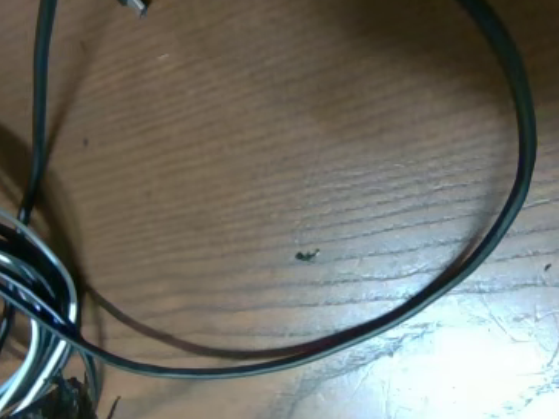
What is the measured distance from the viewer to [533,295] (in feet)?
0.55

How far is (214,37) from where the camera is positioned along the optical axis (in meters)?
0.19

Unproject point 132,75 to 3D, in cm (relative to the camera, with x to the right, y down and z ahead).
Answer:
(-5.9, -5.4, 20.8)

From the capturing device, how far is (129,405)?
0.806ft

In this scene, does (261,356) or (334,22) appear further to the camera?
(261,356)

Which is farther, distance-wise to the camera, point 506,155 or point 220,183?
point 220,183

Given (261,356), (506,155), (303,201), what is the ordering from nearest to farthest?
(506,155) < (303,201) < (261,356)

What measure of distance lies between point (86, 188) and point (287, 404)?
0.13 metres

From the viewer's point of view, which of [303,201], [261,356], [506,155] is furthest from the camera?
[261,356]

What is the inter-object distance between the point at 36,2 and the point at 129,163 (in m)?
0.08

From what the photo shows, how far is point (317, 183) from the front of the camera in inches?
7.39

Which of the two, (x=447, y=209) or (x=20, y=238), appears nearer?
(x=447, y=209)

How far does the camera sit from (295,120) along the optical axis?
7.32 inches

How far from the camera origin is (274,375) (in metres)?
0.21

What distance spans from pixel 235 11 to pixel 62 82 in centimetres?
8.6

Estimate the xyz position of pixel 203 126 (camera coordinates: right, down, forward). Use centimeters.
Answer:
(-3.0, -3.2, 20.0)

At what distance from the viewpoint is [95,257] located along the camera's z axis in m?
0.23

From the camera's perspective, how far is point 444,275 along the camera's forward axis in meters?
0.18

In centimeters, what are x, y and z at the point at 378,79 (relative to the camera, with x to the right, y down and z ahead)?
(3.4, -4.5, 17.2)

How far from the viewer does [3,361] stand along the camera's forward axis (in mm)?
271

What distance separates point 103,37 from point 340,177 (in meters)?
0.11

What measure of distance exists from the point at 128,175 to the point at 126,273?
4.5 cm

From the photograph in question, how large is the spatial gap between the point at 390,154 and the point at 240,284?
82 millimetres
